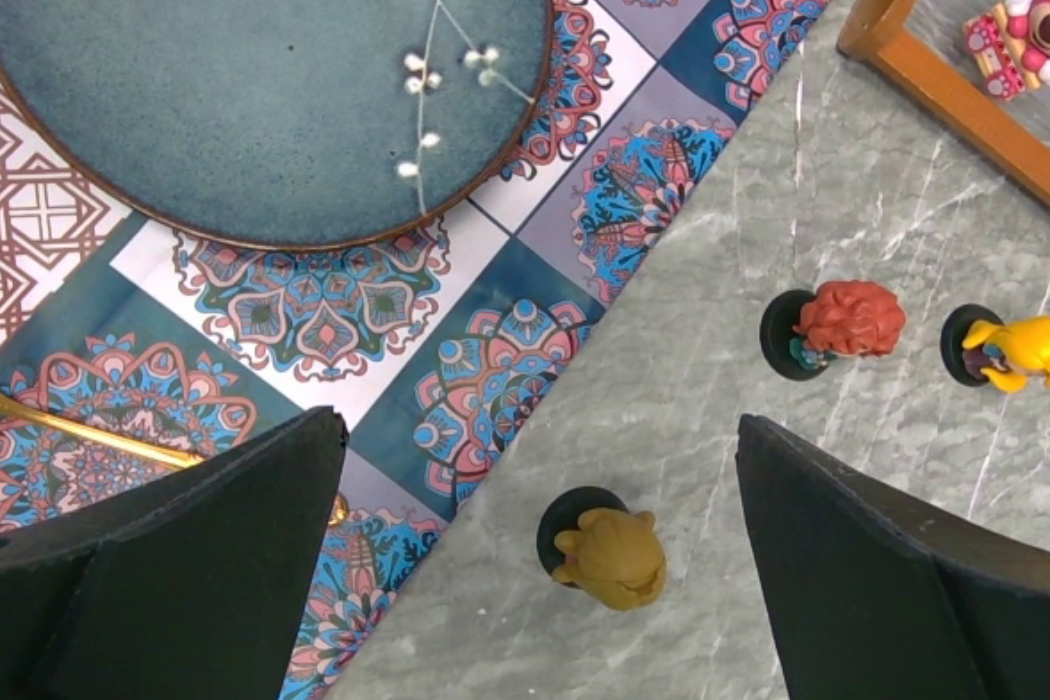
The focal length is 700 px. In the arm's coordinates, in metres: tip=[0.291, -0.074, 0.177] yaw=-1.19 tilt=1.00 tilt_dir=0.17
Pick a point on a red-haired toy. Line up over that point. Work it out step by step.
Red-haired toy: at (849, 321)
Where the gripper would land: (440, 413)
Offset right in the picture ≈ 0.173 m
Offset up in the picture ≈ 0.042 m
Picture right, in the arm's axes = (cos(yaw), sin(yaw)) = (cos(-1.19), sin(-1.19)) = (0.372, -0.928)
Picture up, in the arm's axes = (-sin(yaw), cos(yaw)) = (0.928, 0.372)
Move = offset right * picture right + offset up * picture up = 0.173 * (0.372, -0.928) + 0.042 * (0.928, 0.372) = (0.103, -0.145) m
Goal = tip + move = (0.291, -0.074) + (0.103, -0.145) = (0.394, -0.219) m
Length of the move = sqrt(0.103^2 + (-0.145)^2) = 0.178 m
Lined up before moving (within 0.02 m)? 0.178 >= 0.02, so no
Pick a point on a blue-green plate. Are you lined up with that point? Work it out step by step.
Blue-green plate: at (266, 56)
Where the gripper would land: (440, 413)
Offset right in the picture ≈ -0.076 m
Offset up in the picture ≈ 0.144 m
Picture right, in the arm's axes = (cos(yaw), sin(yaw)) = (cos(-1.19), sin(-1.19)) = (0.372, -0.928)
Picture up, in the arm's axes = (-sin(yaw), cos(yaw)) = (0.928, 0.372)
Move = offset right * picture right + offset up * picture up = -0.076 * (0.372, -0.928) + 0.144 * (0.928, 0.372) = (0.105, 0.124) m
Goal = tip + move = (0.291, -0.074) + (0.105, 0.124) = (0.396, 0.050) m
Length of the move = sqrt(0.105^2 + 0.124^2) = 0.162 m
Lined up (within 0.02 m)? 0.162 >= 0.02, so no
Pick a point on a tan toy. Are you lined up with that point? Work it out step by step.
Tan toy: at (614, 558)
Where the gripper would land: (440, 413)
Offset right in the picture ≈ 0.063 m
Offset up in the picture ≈ -0.056 m
Picture right, in the arm's axes = (cos(yaw), sin(yaw)) = (cos(-1.19), sin(-1.19)) = (0.372, -0.928)
Picture up, in the arm's axes = (-sin(yaw), cos(yaw)) = (0.928, 0.372)
Move = offset right * picture right + offset up * picture up = 0.063 * (0.372, -0.928) + (-0.056) * (0.928, 0.372) = (-0.029, -0.079) m
Goal = tip + move = (0.291, -0.074) + (-0.029, -0.079) = (0.262, -0.153) m
Length of the move = sqrt((-0.029)^2 + (-0.079)^2) = 0.084 m
Lined up (within 0.02 m)? 0.084 >= 0.02, so no
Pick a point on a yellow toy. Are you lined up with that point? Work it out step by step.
Yellow toy: at (1033, 348)
Where the gripper would land: (440, 413)
Offset right in the picture ≈ 0.281 m
Offset up in the picture ≈ 0.033 m
Picture right, in the arm's axes = (cos(yaw), sin(yaw)) = (cos(-1.19), sin(-1.19)) = (0.372, -0.928)
Picture up, in the arm's axes = (-sin(yaw), cos(yaw)) = (0.928, 0.372)
Move = offset right * picture right + offset up * picture up = 0.281 * (0.372, -0.928) + 0.033 * (0.928, 0.372) = (0.135, -0.248) m
Goal = tip + move = (0.291, -0.074) + (0.135, -0.248) = (0.426, -0.322) m
Length of the move = sqrt(0.135^2 + (-0.248)^2) = 0.282 m
Lined up (within 0.02 m)? 0.282 >= 0.02, so no
